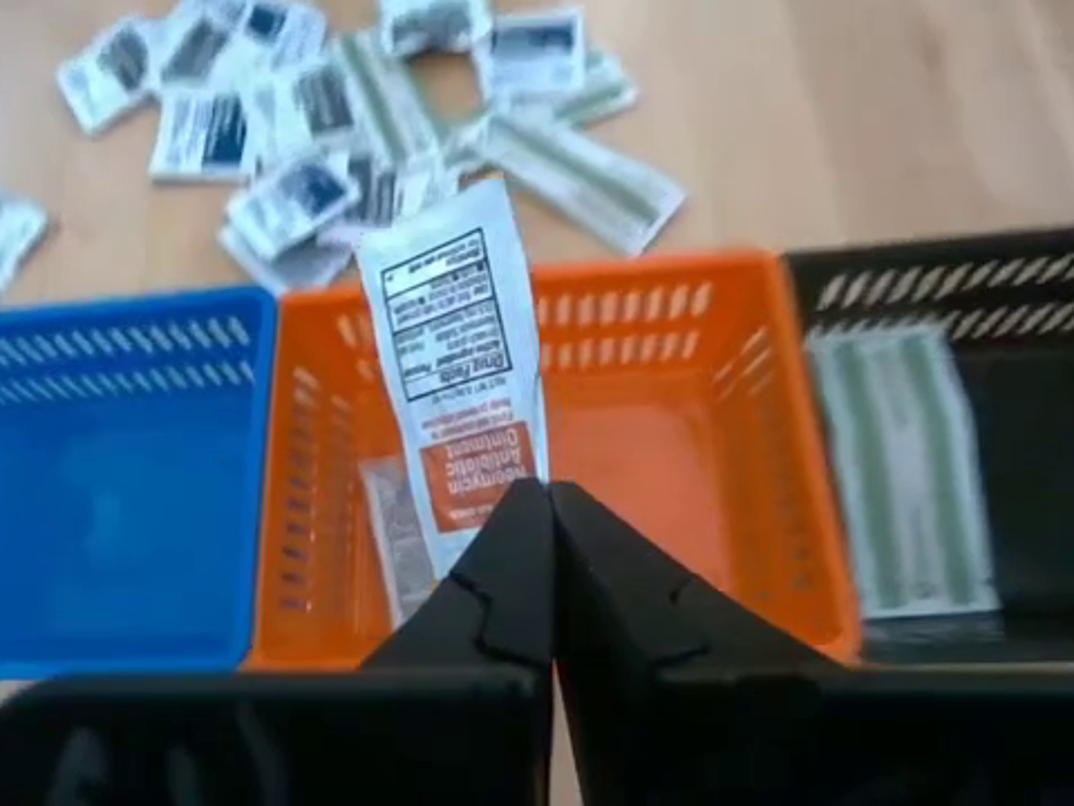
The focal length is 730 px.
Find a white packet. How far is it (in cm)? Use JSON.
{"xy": [446, 265], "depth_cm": 11.8}
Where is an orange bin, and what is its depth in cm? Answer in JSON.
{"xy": [683, 435], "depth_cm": 24.6}
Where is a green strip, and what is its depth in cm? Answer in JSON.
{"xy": [549, 153], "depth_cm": 29.2}
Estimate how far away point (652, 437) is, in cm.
24.7
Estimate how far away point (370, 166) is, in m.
0.300
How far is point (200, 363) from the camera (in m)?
0.255
